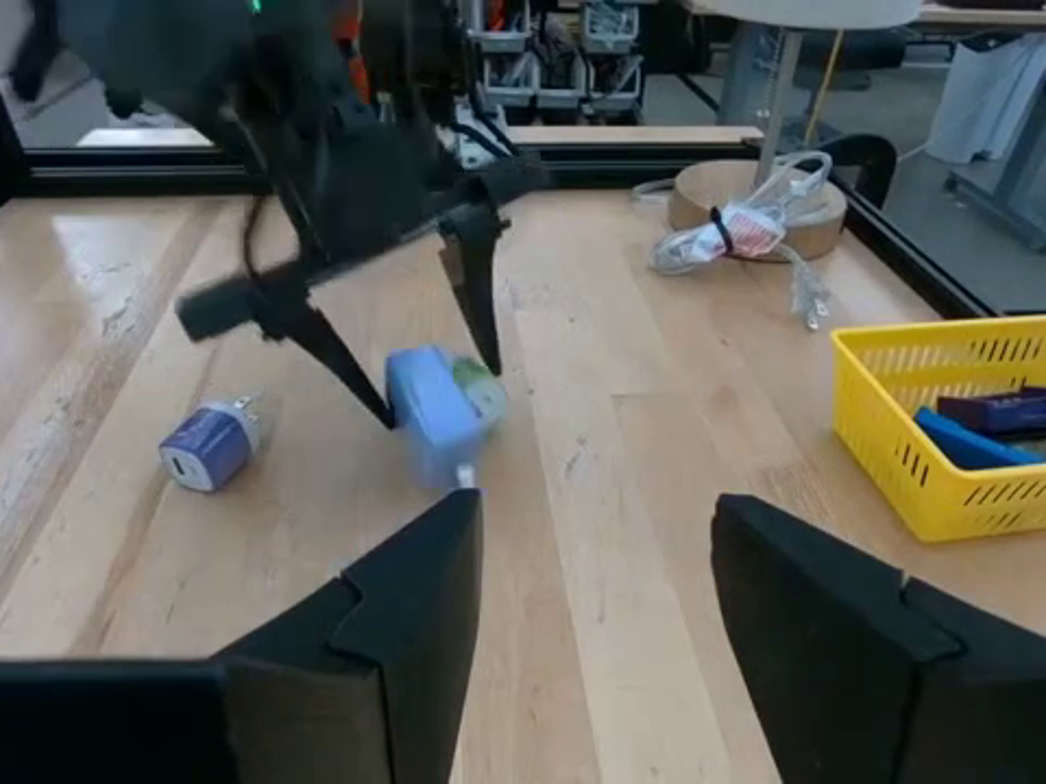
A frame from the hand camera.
Let me know the length of the light blue plug block.
A. 6.6 cm B. 10.3 cm C. 16.0 cm
Answer: A
What's the camera's distance to the light blue plug block?
A. 68.1 cm B. 33.4 cm C. 139.1 cm
Answer: B
